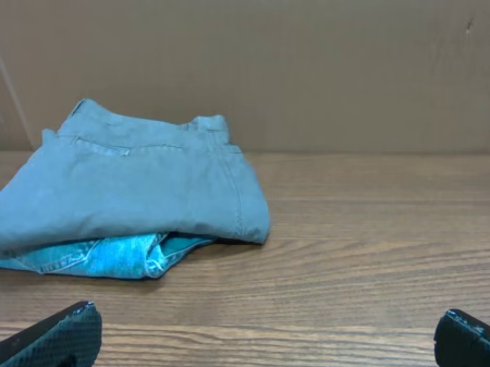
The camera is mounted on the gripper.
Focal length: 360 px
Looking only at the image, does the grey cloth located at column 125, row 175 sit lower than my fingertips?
No

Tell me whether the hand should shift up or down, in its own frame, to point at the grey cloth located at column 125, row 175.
Down

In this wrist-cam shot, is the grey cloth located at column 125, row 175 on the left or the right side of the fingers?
Left

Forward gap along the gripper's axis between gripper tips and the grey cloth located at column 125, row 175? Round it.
27cm

